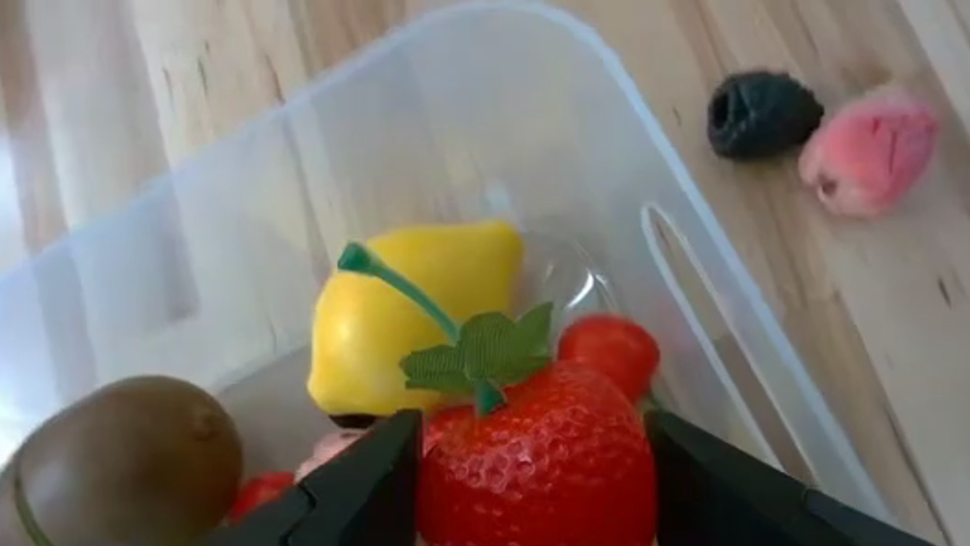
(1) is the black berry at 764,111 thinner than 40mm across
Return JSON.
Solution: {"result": true}
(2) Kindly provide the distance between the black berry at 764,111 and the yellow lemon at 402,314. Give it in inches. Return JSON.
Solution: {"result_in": 3.9}
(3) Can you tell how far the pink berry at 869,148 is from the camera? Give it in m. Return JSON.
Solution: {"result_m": 0.140}
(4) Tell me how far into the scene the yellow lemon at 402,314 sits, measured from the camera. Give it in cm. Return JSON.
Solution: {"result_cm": 12.7}
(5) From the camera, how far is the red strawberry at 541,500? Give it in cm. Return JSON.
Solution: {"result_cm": 8.2}
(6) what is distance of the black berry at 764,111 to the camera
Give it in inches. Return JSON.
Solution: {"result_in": 5.6}
